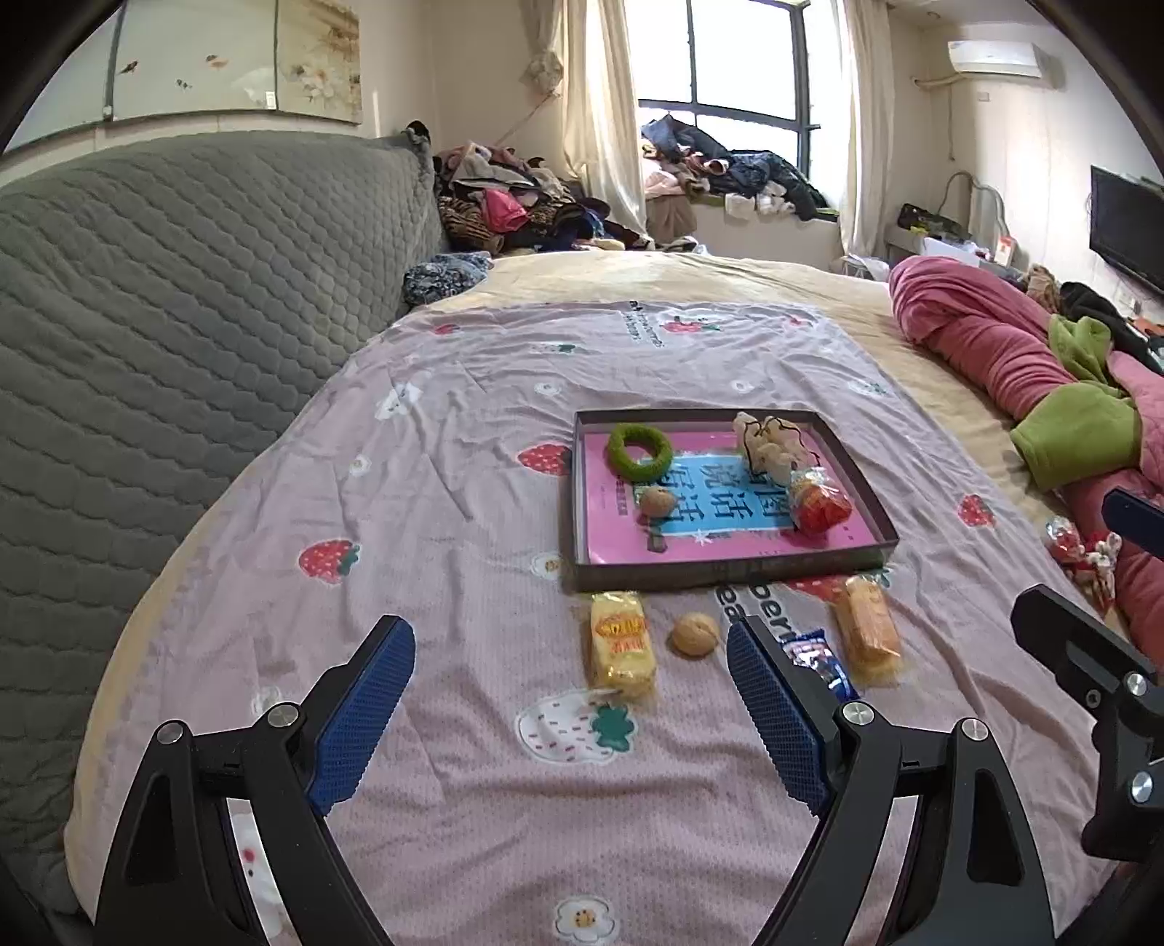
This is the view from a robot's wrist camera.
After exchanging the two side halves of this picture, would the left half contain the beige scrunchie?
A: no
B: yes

B

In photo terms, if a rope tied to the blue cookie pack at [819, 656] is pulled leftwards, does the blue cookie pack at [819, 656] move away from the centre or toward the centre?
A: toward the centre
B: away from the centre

A

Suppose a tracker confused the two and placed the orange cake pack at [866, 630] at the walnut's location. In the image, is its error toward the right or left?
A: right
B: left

B

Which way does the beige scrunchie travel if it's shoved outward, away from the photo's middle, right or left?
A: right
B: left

A

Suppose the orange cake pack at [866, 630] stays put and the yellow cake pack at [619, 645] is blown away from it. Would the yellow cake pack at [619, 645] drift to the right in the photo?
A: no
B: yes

A

